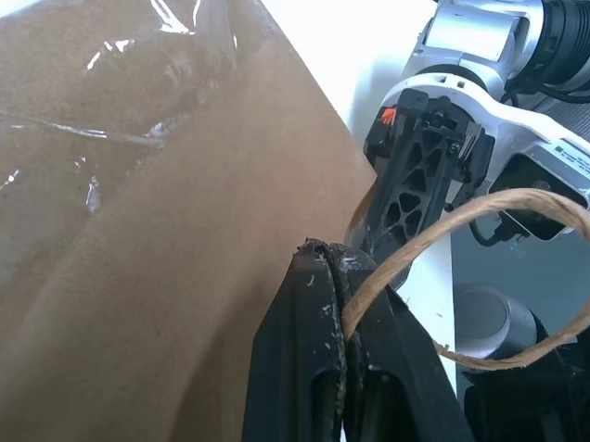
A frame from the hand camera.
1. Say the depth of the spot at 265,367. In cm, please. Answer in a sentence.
The depth of the spot at 265,367 is 6.1 centimetres.
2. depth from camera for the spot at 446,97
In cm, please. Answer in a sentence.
From the lens, the spot at 446,97 is about 16.5 centimetres away.
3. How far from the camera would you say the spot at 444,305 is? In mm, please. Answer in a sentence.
The spot at 444,305 lies at roughly 194 millimetres from the camera.
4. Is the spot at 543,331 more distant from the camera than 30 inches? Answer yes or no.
no
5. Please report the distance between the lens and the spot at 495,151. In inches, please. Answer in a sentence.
The spot at 495,151 sits 6.6 inches from the camera.
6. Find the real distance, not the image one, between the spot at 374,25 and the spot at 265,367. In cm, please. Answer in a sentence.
The estimated distance from the spot at 265,367 to the spot at 374,25 is 37.0 centimetres.
